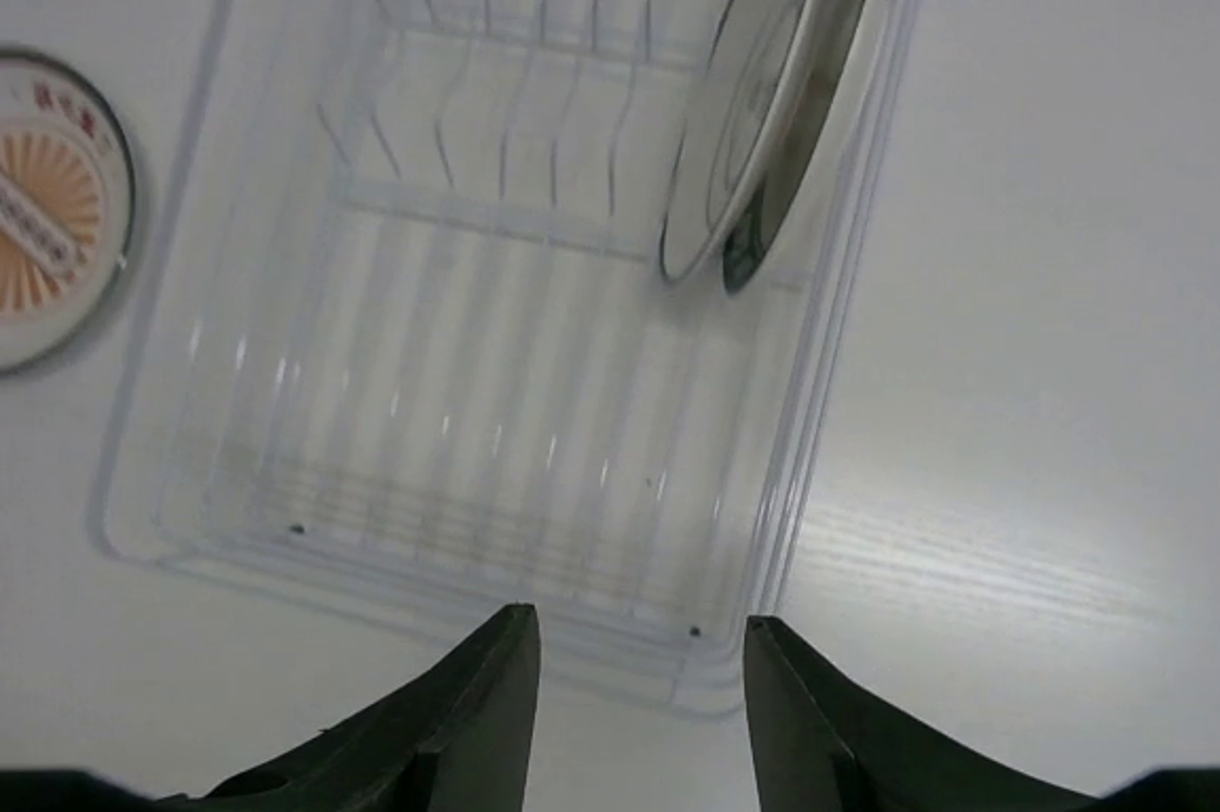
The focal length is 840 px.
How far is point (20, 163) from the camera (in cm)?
50.2
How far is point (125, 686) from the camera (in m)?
0.481
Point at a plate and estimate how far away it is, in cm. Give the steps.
Position in the image: (45, 157)
Edges: (46, 58), (46, 352)
Apparent size = 352 - 58 = 294 px
Real size ≈ 17.4 cm
Distance from the camera = focal length × real size / apparent size = 840 × 17.4 / 294 = 49.7 cm
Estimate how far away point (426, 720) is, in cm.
9.3
